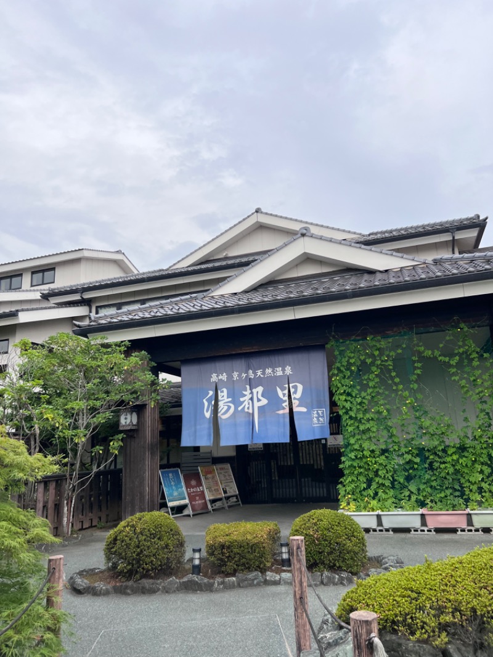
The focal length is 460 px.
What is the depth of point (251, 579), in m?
5.676
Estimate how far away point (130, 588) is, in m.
5.652
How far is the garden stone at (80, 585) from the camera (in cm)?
582.8
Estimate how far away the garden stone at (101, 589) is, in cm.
568.4
